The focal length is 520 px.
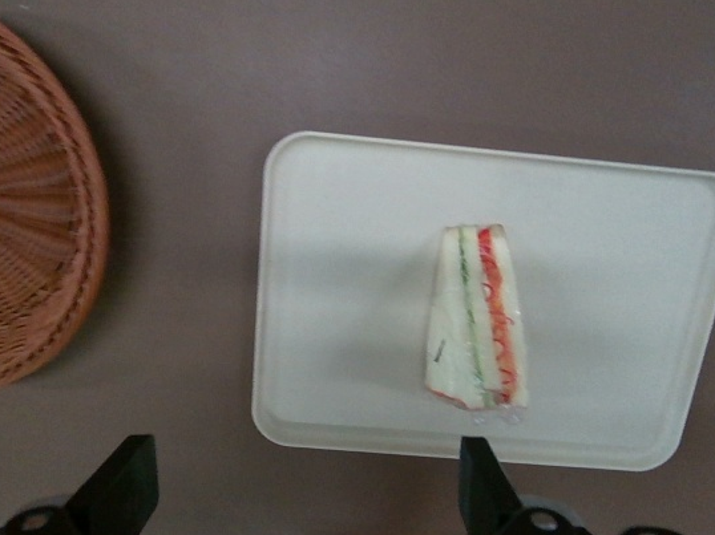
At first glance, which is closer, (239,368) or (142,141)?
(142,141)

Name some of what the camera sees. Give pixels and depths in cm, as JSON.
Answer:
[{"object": "tray", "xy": [347, 298], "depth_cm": 42.7}, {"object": "basket", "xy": [1, 218], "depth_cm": 39.2}, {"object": "sandwich", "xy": [479, 316], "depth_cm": 37.7}]

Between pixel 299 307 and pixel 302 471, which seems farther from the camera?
pixel 302 471

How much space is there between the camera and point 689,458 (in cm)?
46.9

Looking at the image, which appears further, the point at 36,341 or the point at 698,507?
the point at 698,507

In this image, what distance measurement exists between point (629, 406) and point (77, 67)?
53.1 cm

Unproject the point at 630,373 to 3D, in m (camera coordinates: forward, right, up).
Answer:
(0.448, 0.238, -0.093)

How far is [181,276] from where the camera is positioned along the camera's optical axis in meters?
0.419

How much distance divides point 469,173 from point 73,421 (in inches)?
15.74

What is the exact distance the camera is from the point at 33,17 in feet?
1.225

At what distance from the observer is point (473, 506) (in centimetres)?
12.8

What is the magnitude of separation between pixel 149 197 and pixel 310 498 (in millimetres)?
302

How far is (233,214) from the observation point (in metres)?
0.410

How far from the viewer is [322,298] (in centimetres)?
42.6

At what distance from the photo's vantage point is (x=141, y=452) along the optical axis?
0.444 feet

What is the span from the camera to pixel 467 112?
1.302 ft

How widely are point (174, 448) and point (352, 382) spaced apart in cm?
17.1

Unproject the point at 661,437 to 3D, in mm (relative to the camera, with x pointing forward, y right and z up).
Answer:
(462, 274, -154)
